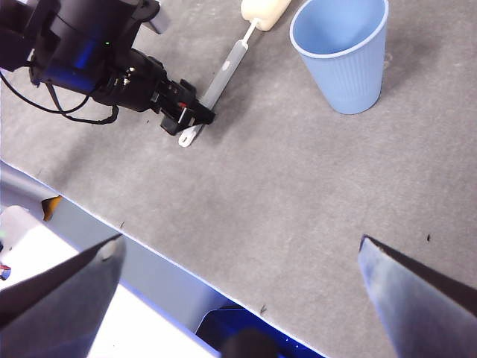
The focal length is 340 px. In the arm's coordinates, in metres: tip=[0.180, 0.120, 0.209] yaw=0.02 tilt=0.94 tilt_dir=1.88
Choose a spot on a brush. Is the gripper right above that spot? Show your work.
Brush: pixel (227, 67)
Where the gripper would land: (324, 313)
Gap right in the picture ≈ -0.094 m
Gap up in the picture ≈ 0.314 m
Picture right, in the arm's axes = (cos(yaw), sin(yaw)) = (cos(0.02), sin(0.02)) = (1.000, 0.020)
Picture up, in the arm's axes = (-sin(yaw), cos(yaw)) = (-0.020, 1.000)
Move = gap right × picture right + gap up × picture up = -0.094 × (1.000, 0.020) + 0.314 × (-0.020, 1.000) = (-0.100, 0.312) m
New position = tip + move = (0.180, 0.120) + (-0.100, 0.312) = (0.080, 0.432) m
Length of the move = √((-0.100)² + 0.312²) = 0.328 m
Lined up (within 0.02 m)? 0.328 ≥ 0.02, so no
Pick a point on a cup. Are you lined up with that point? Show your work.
Cup: pixel (342, 52)
Where the gripper would land: (324, 313)
Gap right in the picture ≈ 0.052 m
Gap up in the picture ≈ 0.179 m
Picture right, in the arm's axes = (cos(yaw), sin(yaw)) = (cos(0.02), sin(0.02)) = (1.000, 0.020)
Picture up, in the arm's axes = (-sin(yaw), cos(yaw)) = (-0.020, 1.000)
Move = gap right × picture right + gap up × picture up = 0.052 × (1.000, 0.020) + 0.179 × (-0.020, 1.000) = (0.048, 0.180) m
New position = tip + move = (0.180, 0.120) + (0.048, 0.180) = (0.228, 0.300) m
Length of the move = √(0.048² + 0.180²) = 0.186 m
Lined up (within 0.02 m)? 0.186 ≥ 0.02, so no
